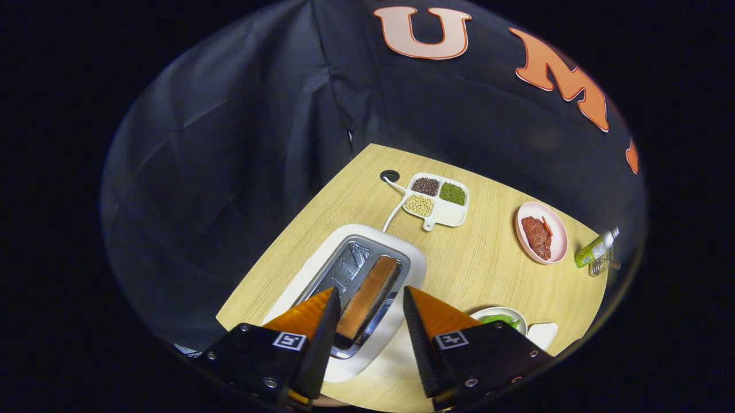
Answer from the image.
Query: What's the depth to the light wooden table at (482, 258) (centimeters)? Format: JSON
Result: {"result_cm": 34.4}
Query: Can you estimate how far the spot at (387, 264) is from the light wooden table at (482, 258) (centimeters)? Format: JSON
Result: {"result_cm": 27.6}
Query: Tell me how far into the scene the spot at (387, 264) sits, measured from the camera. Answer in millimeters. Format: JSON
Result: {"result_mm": 186}
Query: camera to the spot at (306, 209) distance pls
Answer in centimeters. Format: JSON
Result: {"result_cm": 46.4}
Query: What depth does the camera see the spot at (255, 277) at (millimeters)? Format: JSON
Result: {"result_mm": 338}
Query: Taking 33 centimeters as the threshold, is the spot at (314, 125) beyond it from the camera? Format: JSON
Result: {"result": true}
